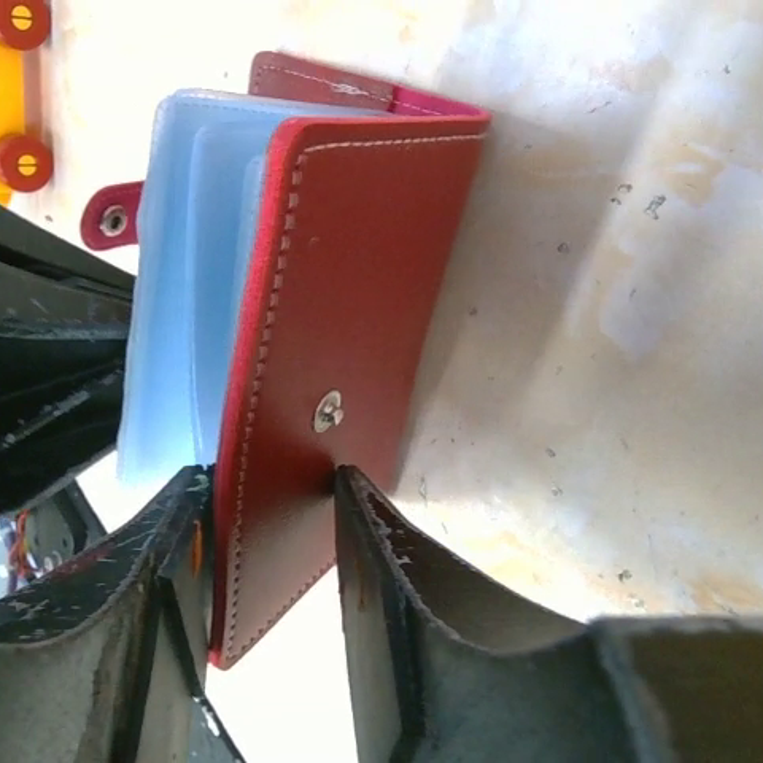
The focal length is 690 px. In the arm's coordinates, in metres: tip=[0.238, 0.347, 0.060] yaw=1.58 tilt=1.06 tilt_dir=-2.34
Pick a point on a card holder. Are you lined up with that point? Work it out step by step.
Card holder: pixel (344, 223)
Where the gripper would land if it went straight down: (406, 446)
Gap right in the picture ≈ 0.026 m, after correcting for the viewing angle (in raw pixels, the point is left of the landing spot)
Gap up in the picture ≈ 0.054 m
Picture right, in the arm's axes = (cos(yaw), sin(yaw)) = (cos(1.58), sin(1.58)) = (-0.009, 1.000)
Picture up, in the arm's axes = (-sin(yaw), cos(yaw)) = (-1.000, -0.009)
Move = gap right × picture right + gap up × picture up = 0.026 × (-0.009, 1.000) + 0.054 × (-1.000, -0.009) = (-0.054, 0.026) m
Target = tip + move = (0.238, 0.347) + (-0.054, 0.026) = (0.184, 0.373) m
Length of the move = √((-0.054)² + 0.026²) = 0.060 m
Lined up (within 0.02 m)? 0.060 ≥ 0.02, so no
